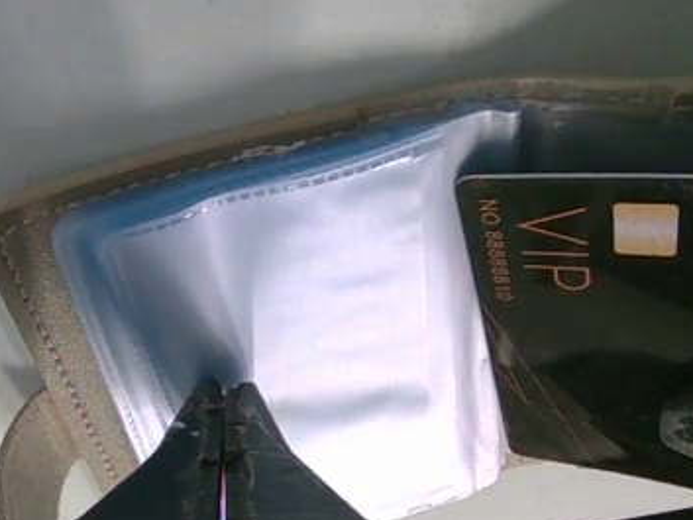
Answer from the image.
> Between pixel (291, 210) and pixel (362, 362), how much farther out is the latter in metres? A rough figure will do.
It's 0.02m farther away.
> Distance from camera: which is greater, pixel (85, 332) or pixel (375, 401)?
Pixel (375, 401) is deeper.
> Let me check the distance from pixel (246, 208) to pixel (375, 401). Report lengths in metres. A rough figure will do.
I get 0.05m.
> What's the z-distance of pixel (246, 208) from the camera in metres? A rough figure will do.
Estimated at 0.13m.
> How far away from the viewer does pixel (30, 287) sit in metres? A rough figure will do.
0.13m.
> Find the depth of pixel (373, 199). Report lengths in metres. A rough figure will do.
That's 0.13m.
